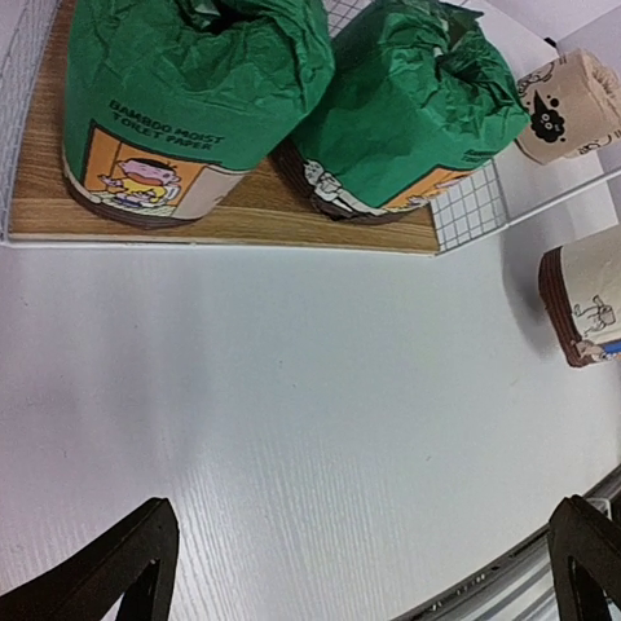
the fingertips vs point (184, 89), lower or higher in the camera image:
lower
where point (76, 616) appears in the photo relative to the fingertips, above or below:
below
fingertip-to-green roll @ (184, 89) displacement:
left: 5.6 centimeters, then up: 9.7 centimeters, then forward: 7.2 centimeters
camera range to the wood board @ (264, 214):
25.7 centimeters
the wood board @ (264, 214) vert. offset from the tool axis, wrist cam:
up: 2.7 centimeters
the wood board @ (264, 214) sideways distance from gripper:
left: 6.1 centimeters
